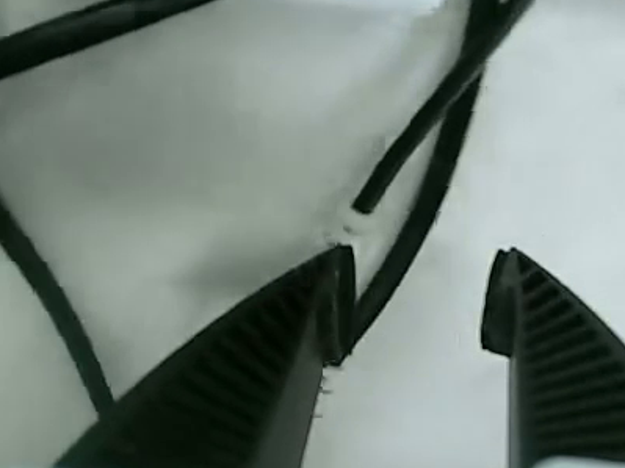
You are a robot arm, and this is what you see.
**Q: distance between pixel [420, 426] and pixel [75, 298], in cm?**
8.7 cm

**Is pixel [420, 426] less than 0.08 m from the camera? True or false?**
false

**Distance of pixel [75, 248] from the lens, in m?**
0.147 m

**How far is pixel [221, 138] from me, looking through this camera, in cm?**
12.9 cm

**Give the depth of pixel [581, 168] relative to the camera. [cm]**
12.9 cm

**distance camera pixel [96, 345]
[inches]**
6.5 in

